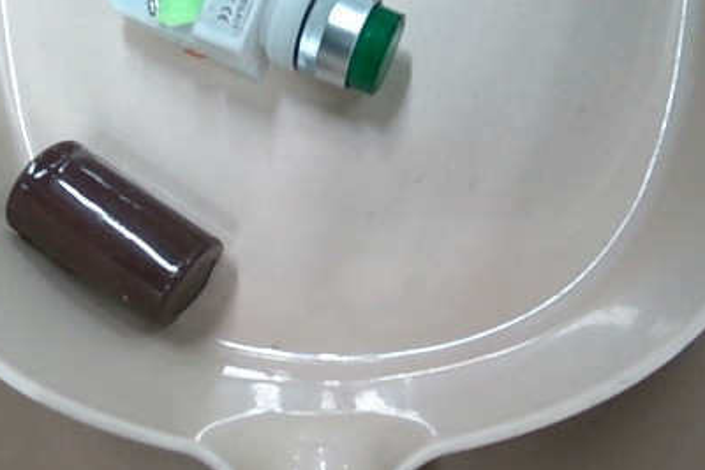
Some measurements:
Sanity check: how long is the dark maroon cylinder really in cm? Number only.
=> 5.7
Say the depth of the dark maroon cylinder. Answer in cm. Number only.
=> 18.5
What would you say the width of the dark maroon cylinder is in cm? Number only.
=> 2.9
